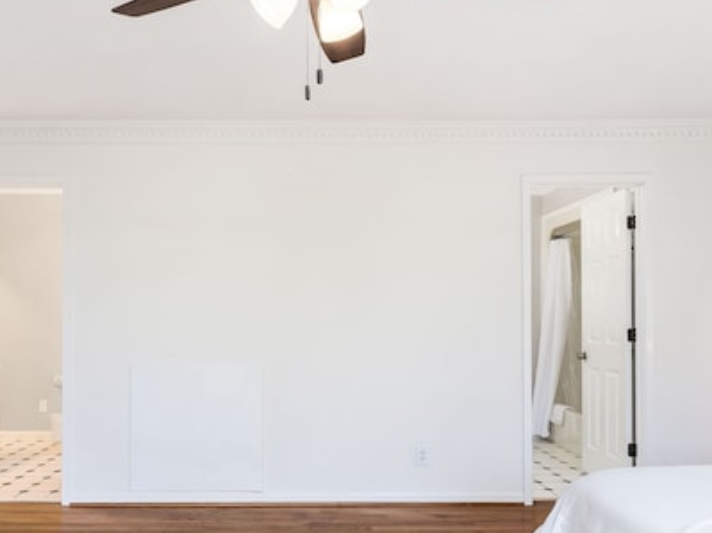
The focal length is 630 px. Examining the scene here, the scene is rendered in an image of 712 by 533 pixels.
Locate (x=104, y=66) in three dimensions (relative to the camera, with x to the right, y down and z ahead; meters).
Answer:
(-1.19, -0.94, 2.96)

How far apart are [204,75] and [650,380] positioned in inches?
123

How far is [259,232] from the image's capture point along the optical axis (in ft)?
12.6

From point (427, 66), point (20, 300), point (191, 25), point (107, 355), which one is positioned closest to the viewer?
point (191, 25)

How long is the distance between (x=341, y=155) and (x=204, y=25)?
145 centimetres

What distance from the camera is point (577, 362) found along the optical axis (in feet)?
19.4

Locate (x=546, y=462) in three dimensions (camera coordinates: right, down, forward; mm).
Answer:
(1495, 1554, 5024)

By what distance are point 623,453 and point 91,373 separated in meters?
3.37

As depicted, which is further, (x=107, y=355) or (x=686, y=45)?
(x=107, y=355)

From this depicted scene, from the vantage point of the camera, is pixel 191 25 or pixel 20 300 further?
pixel 20 300

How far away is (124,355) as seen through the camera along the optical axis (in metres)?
3.73

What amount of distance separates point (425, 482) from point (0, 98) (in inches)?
129

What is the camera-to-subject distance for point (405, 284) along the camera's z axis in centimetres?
389

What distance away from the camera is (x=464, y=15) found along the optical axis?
8.42 feet

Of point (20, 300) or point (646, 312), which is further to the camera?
point (20, 300)

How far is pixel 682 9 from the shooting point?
2.58 metres

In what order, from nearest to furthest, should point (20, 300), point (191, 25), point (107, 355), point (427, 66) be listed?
point (191, 25)
point (427, 66)
point (107, 355)
point (20, 300)

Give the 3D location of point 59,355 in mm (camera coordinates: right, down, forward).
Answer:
(-2889, 868, 5892)

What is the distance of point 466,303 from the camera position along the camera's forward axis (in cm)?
390

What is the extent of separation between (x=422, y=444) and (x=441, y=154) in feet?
5.84

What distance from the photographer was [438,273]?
154 inches

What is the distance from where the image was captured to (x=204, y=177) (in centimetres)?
385

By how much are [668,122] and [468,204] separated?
4.18 feet
